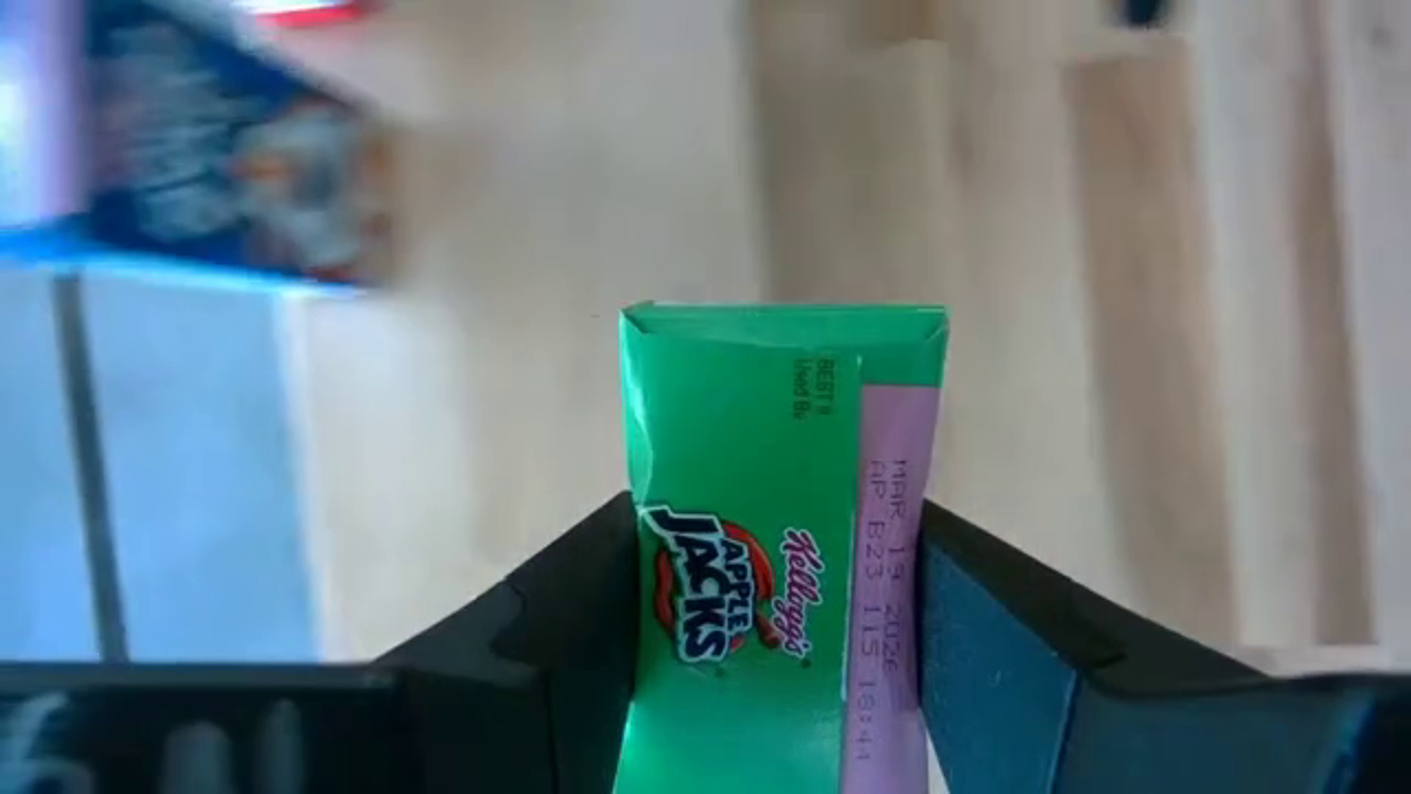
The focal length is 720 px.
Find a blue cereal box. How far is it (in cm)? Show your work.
Pixel: (237, 157)
Edge pixels: (229, 268), (244, 46)
Span in pixels = sqrt((244 - 229)^2 + (268 - 46)^2) = 223 px
True span: about 6.5 cm
Distance = focal length * true span / span in pixels = 720 * 6.5 / 223 = 21.0 cm
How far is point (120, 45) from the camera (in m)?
0.17
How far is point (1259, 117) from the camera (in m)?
0.25
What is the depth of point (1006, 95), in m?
0.27
